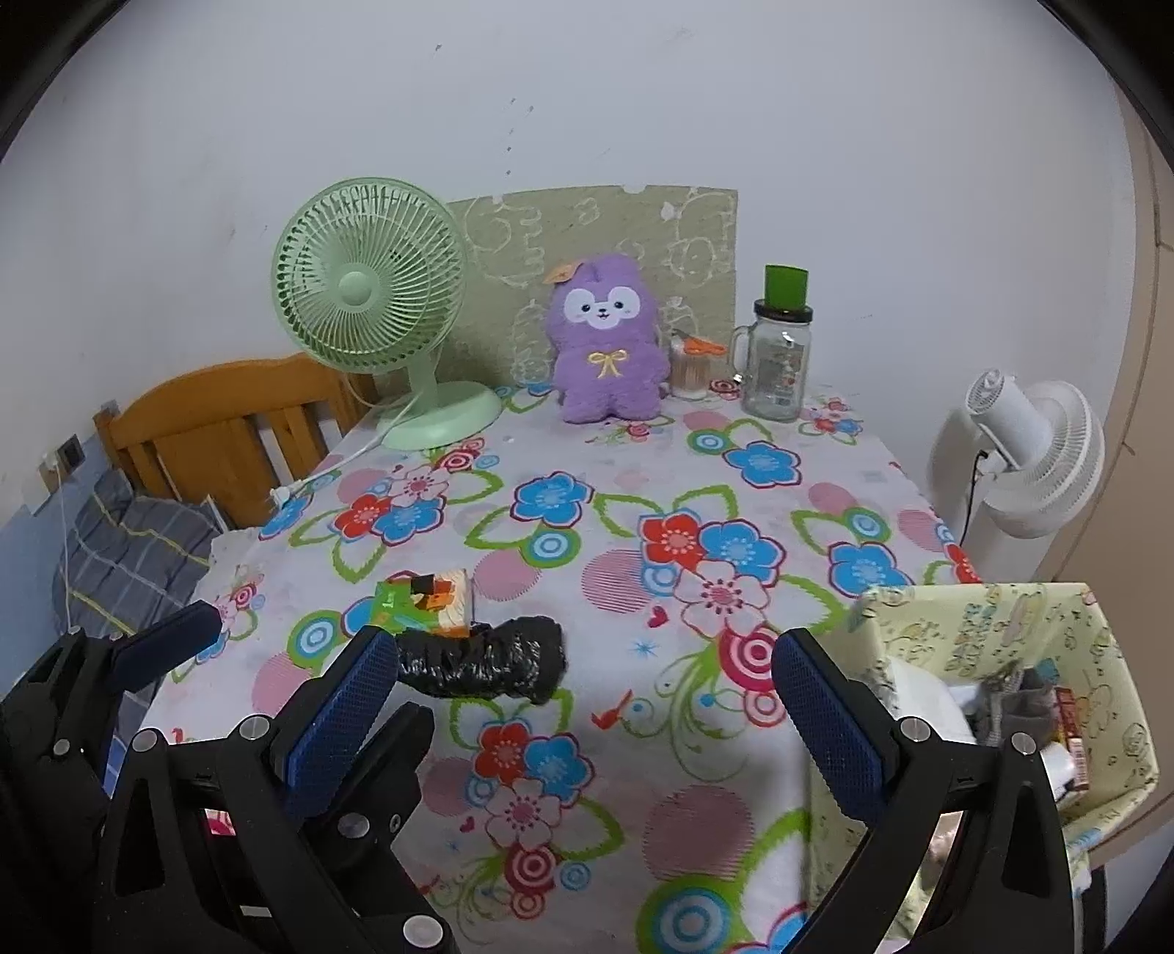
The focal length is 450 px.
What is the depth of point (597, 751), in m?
0.23
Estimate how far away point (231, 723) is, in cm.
22.4
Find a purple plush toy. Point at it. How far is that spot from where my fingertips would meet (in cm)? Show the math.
Where the fingertips would meet: pixel (587, 627), depth ~ 12.9 cm
Purple plush toy: pixel (601, 319), depth ~ 50.0 cm
Forward = object depth - fingertip depth = 50.0 - 12.9 = 37.1 cm
Right of the fingertips ~ 2.0 cm
Down from the fingertips ~ -25.1 cm
Distance = sqrt(forward**2 + right**2 + down**2) = sqrt(37.1**2 + 2.0**2 + (-25.1)**2) = 44.8 cm
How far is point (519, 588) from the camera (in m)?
0.33
